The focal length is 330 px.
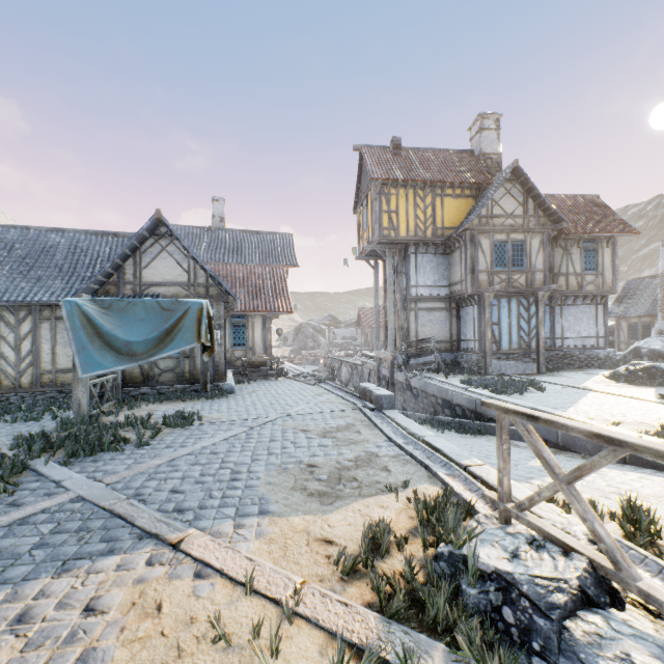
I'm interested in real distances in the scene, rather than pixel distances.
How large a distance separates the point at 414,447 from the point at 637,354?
21306 mm

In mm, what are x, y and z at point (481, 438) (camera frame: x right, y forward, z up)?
(4198, 9297, -2978)

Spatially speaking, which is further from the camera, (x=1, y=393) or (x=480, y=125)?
(x=480, y=125)

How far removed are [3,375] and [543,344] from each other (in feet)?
69.8

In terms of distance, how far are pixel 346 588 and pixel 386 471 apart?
8.01ft

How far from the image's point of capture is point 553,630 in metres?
2.10

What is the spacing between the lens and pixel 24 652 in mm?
2268

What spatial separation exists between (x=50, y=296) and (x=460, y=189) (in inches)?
736

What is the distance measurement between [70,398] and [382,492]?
38.0 feet

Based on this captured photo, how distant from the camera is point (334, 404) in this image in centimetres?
1005

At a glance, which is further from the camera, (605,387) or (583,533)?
(605,387)

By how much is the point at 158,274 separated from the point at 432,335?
44.1ft

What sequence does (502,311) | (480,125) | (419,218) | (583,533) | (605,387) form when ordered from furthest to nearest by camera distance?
(480,125), (419,218), (502,311), (605,387), (583,533)

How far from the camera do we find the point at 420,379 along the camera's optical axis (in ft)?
45.7

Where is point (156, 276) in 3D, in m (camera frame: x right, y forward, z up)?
(-6.34, 11.96, 2.00)

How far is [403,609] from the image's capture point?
2.51 meters

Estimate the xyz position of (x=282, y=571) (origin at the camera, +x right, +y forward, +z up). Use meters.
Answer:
(-0.44, 2.94, -2.11)

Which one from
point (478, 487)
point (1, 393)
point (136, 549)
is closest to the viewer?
point (136, 549)

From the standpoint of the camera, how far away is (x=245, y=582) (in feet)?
9.21

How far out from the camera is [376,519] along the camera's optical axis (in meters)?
3.80

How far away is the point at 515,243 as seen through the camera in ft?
52.9

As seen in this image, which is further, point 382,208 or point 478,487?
point 382,208

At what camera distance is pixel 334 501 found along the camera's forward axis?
4.22 metres
